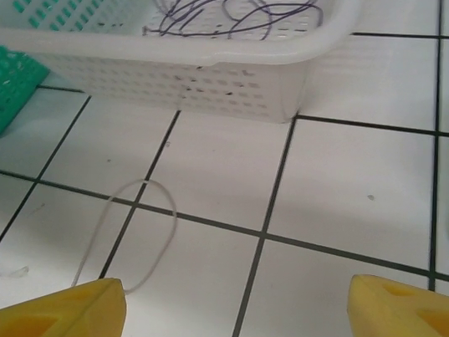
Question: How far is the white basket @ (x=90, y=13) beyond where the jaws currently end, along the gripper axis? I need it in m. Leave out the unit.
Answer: 0.273

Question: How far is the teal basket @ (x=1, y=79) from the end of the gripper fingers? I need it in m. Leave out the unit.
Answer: 0.311

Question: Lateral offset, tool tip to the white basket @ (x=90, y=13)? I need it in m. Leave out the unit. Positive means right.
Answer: -0.133

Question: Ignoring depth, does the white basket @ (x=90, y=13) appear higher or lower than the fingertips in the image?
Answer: higher

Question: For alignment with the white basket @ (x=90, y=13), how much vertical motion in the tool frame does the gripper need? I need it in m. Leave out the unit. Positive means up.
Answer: +0.068

